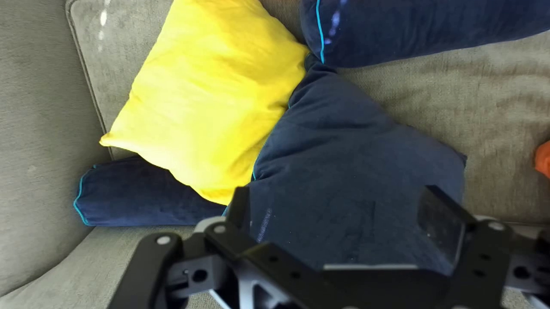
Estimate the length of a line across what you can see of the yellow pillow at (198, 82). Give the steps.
Physical span: about 28.7 cm
Opposite edges: (147, 56), (276, 122)
Span in pixels = sqrt((276 - 147)^2 + (122 - 56)^2) = 145 px
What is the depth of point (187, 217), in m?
0.689
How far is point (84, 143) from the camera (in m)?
0.761
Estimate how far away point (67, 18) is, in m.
0.703
